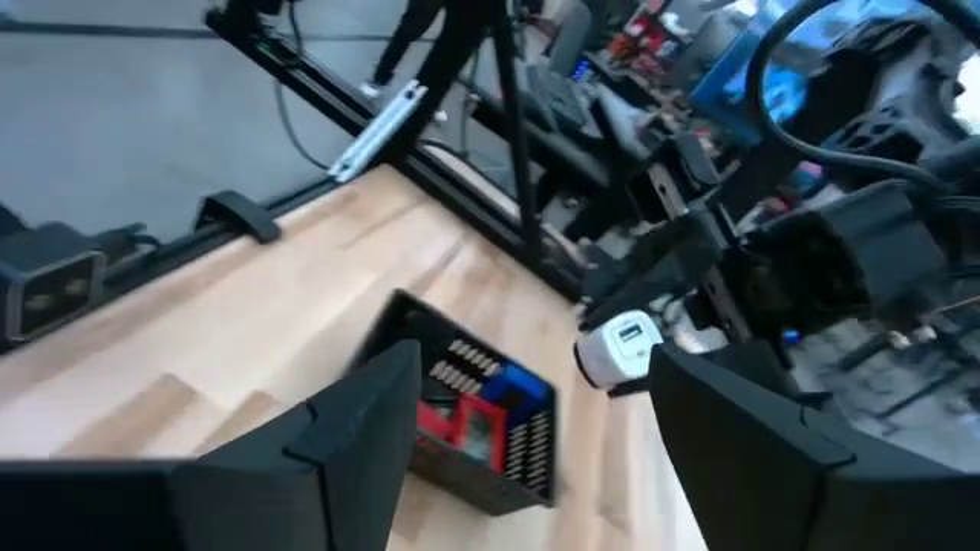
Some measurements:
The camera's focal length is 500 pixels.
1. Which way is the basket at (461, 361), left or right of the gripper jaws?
Left
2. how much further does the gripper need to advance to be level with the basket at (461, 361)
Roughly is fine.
Roughly 25 centimeters
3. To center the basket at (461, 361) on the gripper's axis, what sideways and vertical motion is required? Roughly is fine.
Left by 3 centimeters, down by 14 centimeters
